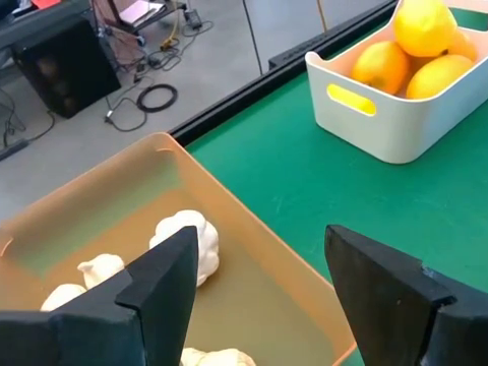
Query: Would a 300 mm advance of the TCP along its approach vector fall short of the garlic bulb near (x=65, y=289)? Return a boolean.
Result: false
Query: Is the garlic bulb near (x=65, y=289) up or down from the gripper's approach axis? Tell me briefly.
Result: Move the gripper down.
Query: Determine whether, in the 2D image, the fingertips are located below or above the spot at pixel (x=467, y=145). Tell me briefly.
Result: The fingertips appear below the spot at pixel (x=467, y=145) in the 2D image.
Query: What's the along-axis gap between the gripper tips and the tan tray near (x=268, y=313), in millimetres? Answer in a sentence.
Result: The gripper's remaining advance to be level with the tan tray near (x=268, y=313) is 108 mm.
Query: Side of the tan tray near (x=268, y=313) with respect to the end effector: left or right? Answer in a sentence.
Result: To line up with the tan tray near (x=268, y=313), the gripper must shift right.
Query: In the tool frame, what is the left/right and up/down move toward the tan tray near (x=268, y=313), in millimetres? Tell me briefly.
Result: Move the gripper 20 mm right and 124 mm down.
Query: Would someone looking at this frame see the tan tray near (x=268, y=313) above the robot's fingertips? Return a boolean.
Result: False.
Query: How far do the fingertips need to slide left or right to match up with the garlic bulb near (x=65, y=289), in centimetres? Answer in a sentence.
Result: The side-to-side move that centers the gripper on the garlic bulb near (x=65, y=289) is 14.3 cm left.
